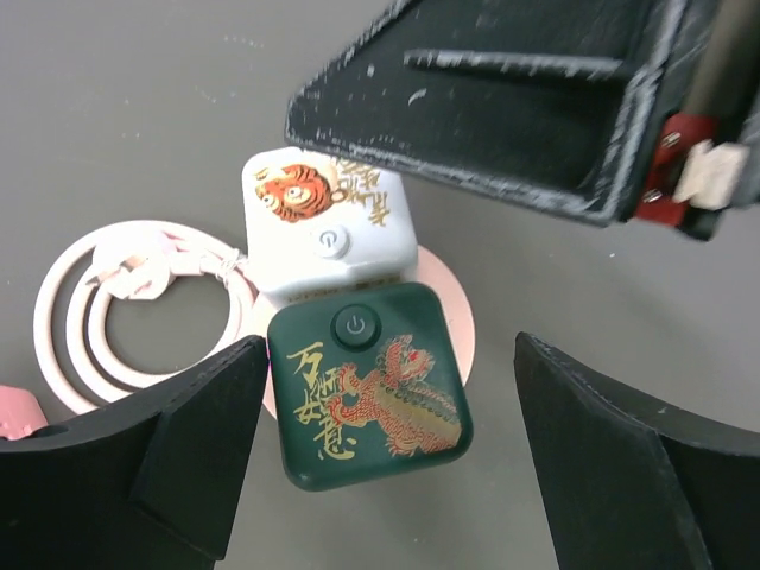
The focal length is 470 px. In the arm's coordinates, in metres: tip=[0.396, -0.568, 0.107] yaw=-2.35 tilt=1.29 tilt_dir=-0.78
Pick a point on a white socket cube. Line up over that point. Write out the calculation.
White socket cube: at (327, 219)
Going straight down, the gripper lands at: (389, 345)
Gap right in the image: about -0.021 m
Gap up in the image: about 0.043 m
Image right, in the arm's axes = (cos(yaw), sin(yaw)) = (cos(-2.35), sin(-2.35)) = (-0.703, -0.711)
Image up, in the arm's axes = (-sin(yaw), cos(yaw)) = (0.711, -0.703)
Move = gap right * image right + gap up * image up = -0.021 * (-0.703, -0.711) + 0.043 * (0.711, -0.703) = (0.045, -0.015) m
New position = tip + move = (0.396, -0.568) + (0.045, -0.015) = (0.441, -0.583) m
Length of the move = sqrt(0.045^2 + (-0.015)^2) = 0.047 m
Lined up to begin with (within 0.02 m)? 0.047 >= 0.02, so no
